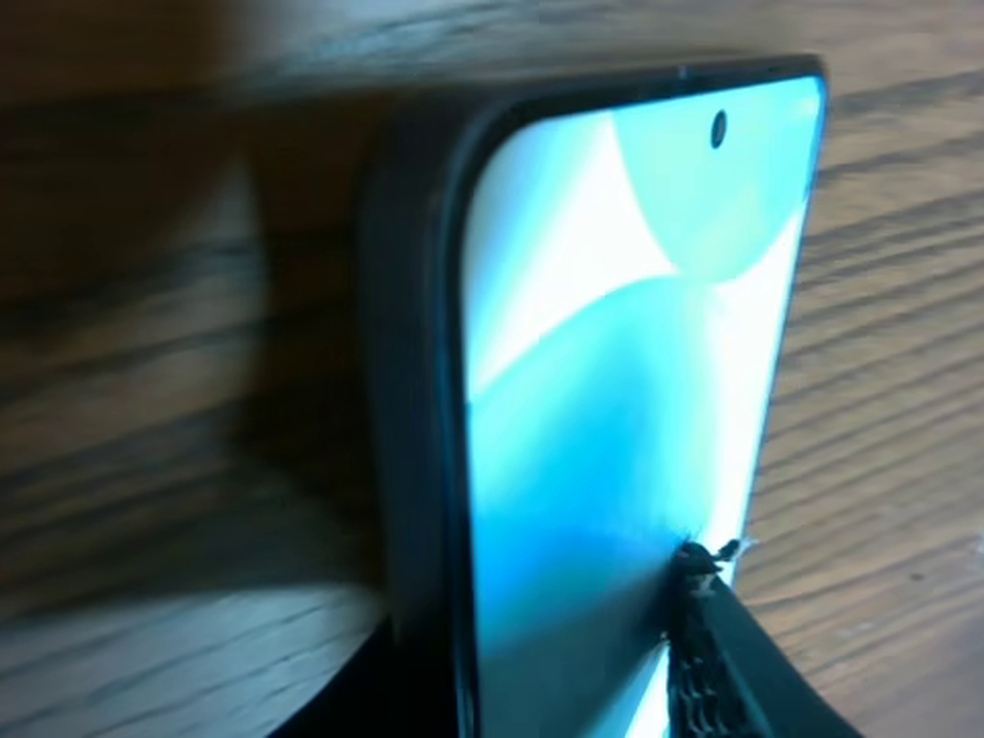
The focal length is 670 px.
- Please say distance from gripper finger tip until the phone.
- 59 millimetres
